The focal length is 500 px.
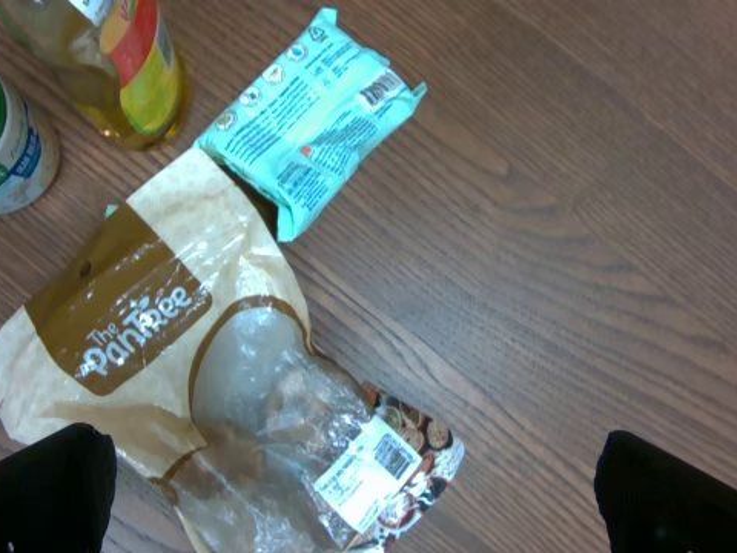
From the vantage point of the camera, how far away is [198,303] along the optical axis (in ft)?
0.763

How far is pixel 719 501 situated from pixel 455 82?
292 millimetres

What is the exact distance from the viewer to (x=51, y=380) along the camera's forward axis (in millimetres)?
213

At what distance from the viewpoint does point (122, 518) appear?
259 millimetres

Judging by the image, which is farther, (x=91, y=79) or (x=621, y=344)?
(x=621, y=344)

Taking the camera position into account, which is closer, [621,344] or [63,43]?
[63,43]

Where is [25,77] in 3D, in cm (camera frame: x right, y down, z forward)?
(-19.4, -11.3, 27.2)

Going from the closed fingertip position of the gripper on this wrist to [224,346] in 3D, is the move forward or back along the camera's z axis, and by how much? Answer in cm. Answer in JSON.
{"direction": "forward", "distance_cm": 14.6}

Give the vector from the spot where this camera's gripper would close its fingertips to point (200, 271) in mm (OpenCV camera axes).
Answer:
(-75, -36, 137)

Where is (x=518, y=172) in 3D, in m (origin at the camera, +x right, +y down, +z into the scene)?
(0.094, -0.065, 0.319)

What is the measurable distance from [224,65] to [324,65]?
63 mm

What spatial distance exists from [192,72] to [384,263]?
159 mm

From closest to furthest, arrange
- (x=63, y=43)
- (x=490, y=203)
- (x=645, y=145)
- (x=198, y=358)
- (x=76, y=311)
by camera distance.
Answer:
(x=63, y=43), (x=76, y=311), (x=198, y=358), (x=490, y=203), (x=645, y=145)

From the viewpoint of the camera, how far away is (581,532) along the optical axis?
30.3 cm

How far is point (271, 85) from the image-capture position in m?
0.270

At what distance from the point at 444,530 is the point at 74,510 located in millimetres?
249

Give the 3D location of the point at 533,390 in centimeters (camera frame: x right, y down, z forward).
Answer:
(10.0, 6.9, 30.6)

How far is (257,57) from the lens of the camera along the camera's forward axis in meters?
0.296

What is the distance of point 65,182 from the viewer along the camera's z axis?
270 millimetres

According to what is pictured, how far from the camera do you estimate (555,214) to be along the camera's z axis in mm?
320

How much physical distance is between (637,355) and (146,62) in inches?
12.70

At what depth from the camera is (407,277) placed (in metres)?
0.299

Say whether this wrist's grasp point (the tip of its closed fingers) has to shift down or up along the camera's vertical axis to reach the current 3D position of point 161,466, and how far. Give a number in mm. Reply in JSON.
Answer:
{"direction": "down", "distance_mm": 51}

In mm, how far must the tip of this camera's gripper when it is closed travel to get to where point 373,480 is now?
173

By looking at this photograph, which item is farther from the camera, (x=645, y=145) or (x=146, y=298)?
(x=645, y=145)

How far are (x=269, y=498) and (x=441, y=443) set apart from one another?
98 mm

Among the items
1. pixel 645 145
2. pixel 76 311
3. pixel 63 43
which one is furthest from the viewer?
pixel 645 145
